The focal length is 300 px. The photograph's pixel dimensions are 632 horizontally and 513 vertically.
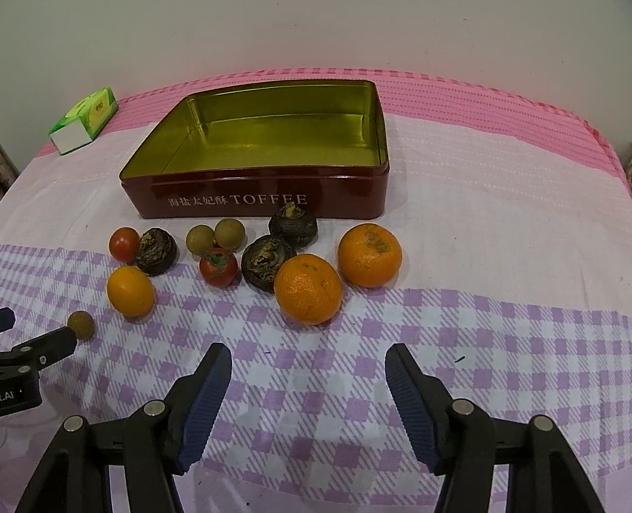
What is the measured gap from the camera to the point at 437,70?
15.90 inches

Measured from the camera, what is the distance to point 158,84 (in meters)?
0.484

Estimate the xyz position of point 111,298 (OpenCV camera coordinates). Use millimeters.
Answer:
(-149, 29, 180)

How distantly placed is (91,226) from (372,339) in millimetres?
311

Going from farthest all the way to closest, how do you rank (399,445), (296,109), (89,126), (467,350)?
(89,126)
(296,109)
(467,350)
(399,445)

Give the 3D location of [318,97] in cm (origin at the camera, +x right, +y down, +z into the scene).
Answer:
(0.4, -18.5, 31.2)

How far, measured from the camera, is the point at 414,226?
231 millimetres

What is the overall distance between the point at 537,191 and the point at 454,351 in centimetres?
21.9

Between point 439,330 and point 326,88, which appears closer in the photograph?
point 439,330

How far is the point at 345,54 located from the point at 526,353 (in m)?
0.490

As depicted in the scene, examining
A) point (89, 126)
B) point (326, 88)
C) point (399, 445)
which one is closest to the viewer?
point (399, 445)

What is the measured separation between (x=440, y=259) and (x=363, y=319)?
78mm

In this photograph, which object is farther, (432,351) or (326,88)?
(326,88)

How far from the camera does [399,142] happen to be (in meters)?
0.301

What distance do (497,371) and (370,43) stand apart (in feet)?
1.599

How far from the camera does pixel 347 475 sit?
0.133 metres

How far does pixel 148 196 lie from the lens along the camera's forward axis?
0.230 meters

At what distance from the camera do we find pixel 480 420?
0.064m

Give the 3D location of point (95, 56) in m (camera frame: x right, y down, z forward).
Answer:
(-0.480, -0.457, 0.410)

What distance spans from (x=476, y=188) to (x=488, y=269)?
94 millimetres

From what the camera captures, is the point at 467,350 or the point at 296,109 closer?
the point at 467,350

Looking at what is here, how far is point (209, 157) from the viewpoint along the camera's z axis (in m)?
0.310

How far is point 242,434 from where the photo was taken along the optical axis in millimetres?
149
